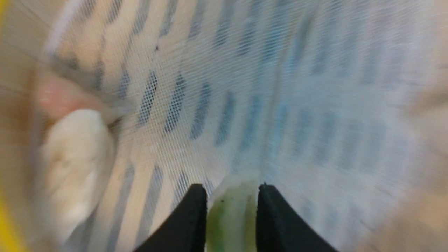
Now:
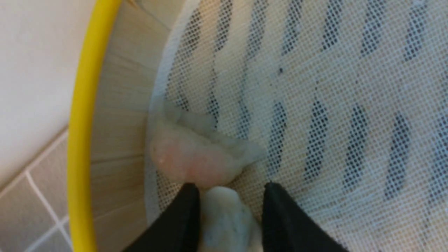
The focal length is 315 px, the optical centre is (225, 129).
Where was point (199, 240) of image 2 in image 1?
on the gripper
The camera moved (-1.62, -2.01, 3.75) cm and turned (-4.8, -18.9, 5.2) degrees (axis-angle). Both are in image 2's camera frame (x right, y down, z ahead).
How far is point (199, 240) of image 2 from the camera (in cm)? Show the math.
Match in image 1: it moves with the camera, so can't triangulate
Depth ≈ 10.6 cm
